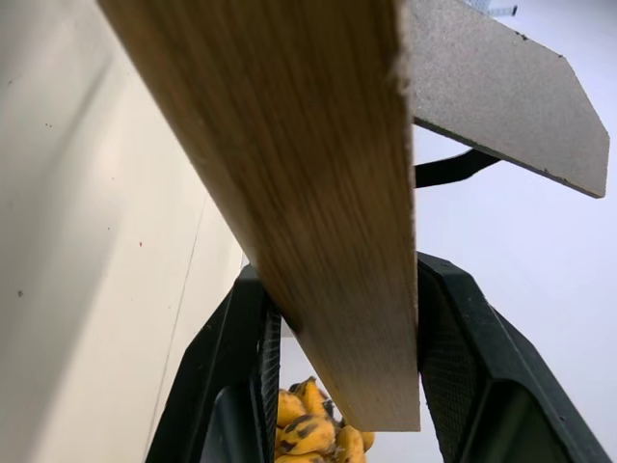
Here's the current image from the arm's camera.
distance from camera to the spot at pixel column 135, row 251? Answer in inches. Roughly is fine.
around 11 inches
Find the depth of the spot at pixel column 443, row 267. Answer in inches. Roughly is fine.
around 3 inches
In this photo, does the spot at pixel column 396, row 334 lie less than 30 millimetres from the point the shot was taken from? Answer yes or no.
no
